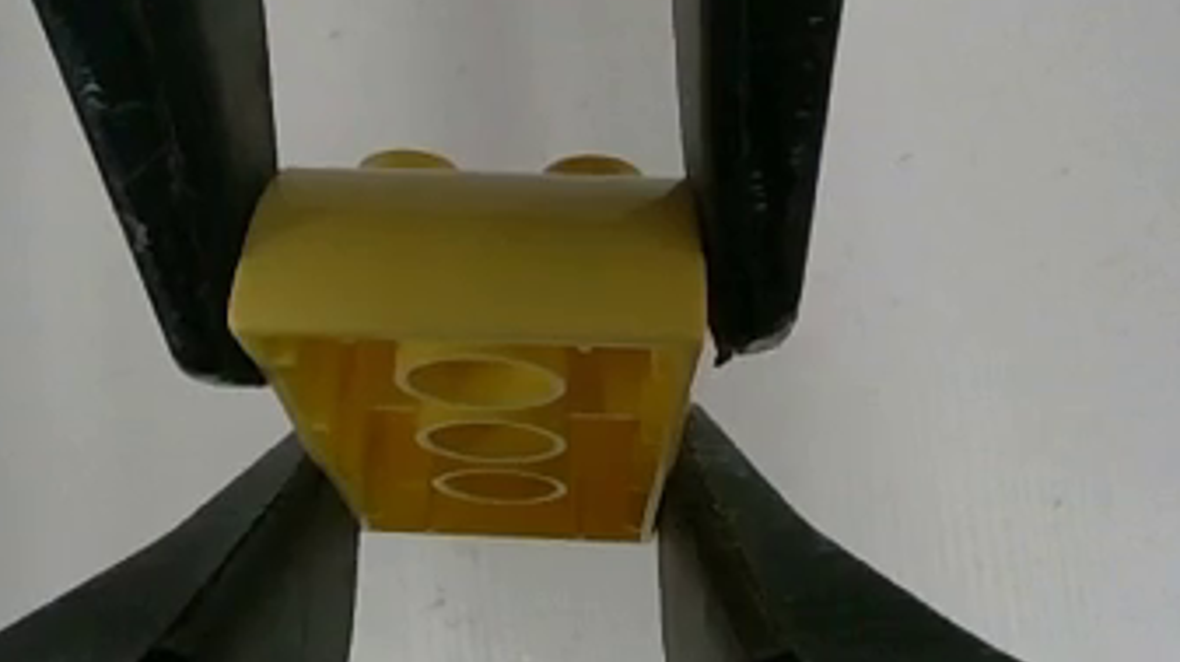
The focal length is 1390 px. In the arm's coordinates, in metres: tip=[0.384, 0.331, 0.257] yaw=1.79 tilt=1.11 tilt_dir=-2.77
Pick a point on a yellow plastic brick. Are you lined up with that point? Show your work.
Yellow plastic brick: pixel (474, 341)
Spot straight below the gripper: (508, 441)
Error right in the picture: about 0.017 m, after correcting for the viewing angle (in raw pixels, the point is left of the landing spot)
Error up in the picture: about 0.002 m
Picture right, in the arm's axes = (cos(yaw), sin(yaw)) = (cos(1.79), sin(1.79)) = (-0.217, 0.976)
Picture up, in the arm's axes = (-sin(yaw), cos(yaw)) = (-0.976, -0.217)
Move = error right * picture right + error up * picture up = 0.017 * (-0.217, 0.976) + 0.002 * (-0.976, -0.217) = (-0.006, 0.016) m
Target = tip + move = (0.384, 0.331) + (-0.006, 0.016) = (0.378, 0.347) m
Distance to move = sqrt((-0.006)^2 + 0.016^2) = 0.017 m
Lined up (within 0.02 m)? 0.017 < 0.02, so yes
